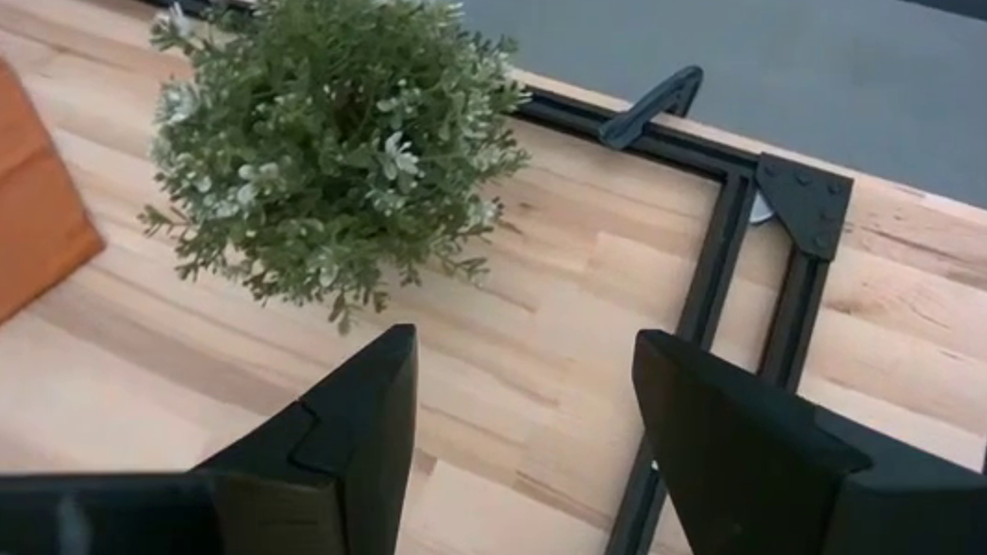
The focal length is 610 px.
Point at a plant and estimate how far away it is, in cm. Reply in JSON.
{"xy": [336, 143], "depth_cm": 26.0}
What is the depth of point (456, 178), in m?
0.279
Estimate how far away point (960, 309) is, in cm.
38.6
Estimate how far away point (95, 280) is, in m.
0.458
